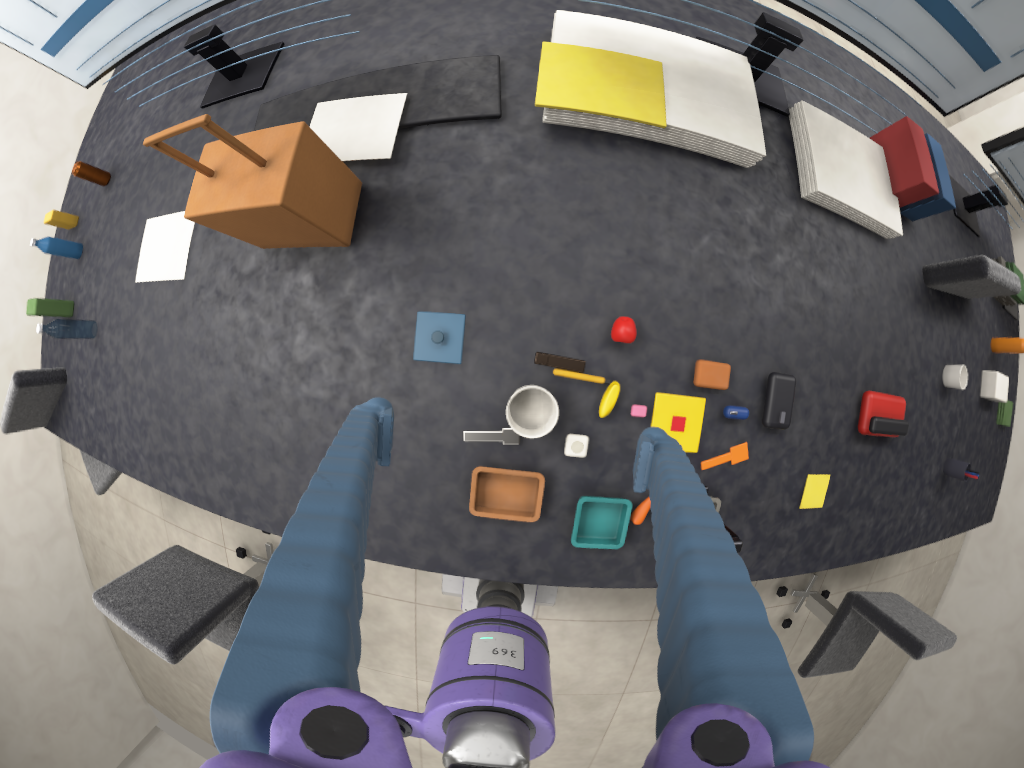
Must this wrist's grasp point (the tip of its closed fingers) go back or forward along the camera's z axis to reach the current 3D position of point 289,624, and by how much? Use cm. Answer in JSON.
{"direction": "back", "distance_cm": 24.5}

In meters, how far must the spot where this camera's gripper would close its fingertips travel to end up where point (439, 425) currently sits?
0.566

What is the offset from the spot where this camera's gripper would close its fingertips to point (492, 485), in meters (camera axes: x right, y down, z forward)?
(-0.046, 0.181, 0.544)

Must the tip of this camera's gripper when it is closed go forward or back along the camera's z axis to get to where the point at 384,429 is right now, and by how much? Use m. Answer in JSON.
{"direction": "back", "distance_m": 0.043}

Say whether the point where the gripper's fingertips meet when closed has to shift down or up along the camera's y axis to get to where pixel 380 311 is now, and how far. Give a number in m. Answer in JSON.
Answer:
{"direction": "up", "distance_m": 0.209}

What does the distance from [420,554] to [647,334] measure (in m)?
0.743

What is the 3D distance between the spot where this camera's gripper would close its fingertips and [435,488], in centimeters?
61.0

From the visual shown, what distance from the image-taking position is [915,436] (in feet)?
2.670

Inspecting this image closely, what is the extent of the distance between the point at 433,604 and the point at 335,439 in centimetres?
183.4

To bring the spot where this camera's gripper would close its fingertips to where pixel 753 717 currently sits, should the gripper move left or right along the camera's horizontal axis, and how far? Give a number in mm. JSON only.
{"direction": "right", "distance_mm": 35}

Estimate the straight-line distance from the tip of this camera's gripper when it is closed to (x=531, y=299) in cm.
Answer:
56.5

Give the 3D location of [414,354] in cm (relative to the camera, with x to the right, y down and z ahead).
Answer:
(-21.2, -6.4, 82.3)

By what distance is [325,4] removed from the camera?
74.8cm

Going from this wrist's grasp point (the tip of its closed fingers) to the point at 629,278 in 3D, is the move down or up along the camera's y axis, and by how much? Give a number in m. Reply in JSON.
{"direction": "up", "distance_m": 0.279}

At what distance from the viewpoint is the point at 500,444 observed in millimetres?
840

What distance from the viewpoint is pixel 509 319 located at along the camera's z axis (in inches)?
32.27

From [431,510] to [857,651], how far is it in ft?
7.464

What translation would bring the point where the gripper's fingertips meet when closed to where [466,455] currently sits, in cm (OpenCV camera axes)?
(-10.3, 11.2, 54.4)

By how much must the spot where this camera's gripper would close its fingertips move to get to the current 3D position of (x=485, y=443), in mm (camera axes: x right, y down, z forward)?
(-61, 84, 541)

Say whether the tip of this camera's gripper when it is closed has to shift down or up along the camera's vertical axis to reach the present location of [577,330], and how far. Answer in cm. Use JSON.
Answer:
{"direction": "up", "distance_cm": 16.1}
